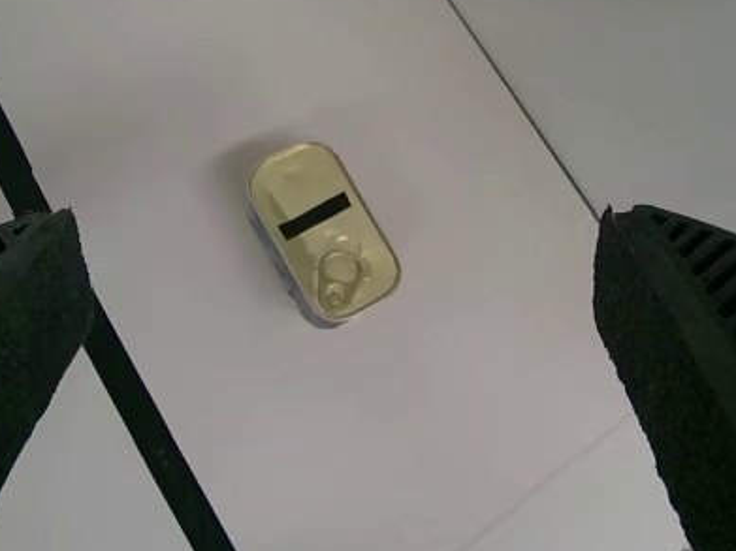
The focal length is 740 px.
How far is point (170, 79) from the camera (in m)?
0.47
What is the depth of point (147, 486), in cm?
38.6
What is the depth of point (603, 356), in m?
0.47
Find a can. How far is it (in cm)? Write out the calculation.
Position in the image: (315, 228)
Opposite edges: (273, 154), (363, 311)
Apparent size = √((363 - 273)² + (311 - 154)²) = 181 px
Physical size ≈ 10.1 cm
Depth = focal length × physical size / apparent size = 740 × 10.1 / 181 = 41.3 cm
